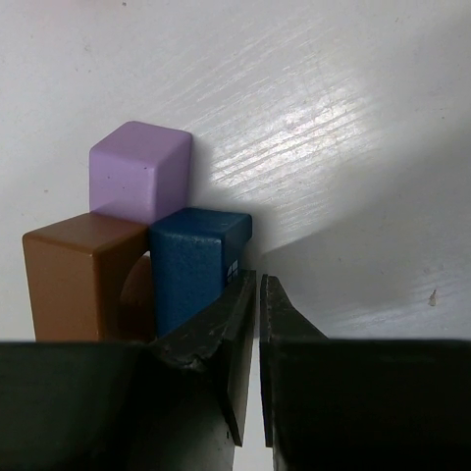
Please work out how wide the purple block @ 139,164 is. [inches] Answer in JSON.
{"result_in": 1.4}

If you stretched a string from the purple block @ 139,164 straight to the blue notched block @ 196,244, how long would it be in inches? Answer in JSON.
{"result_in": 1.4}

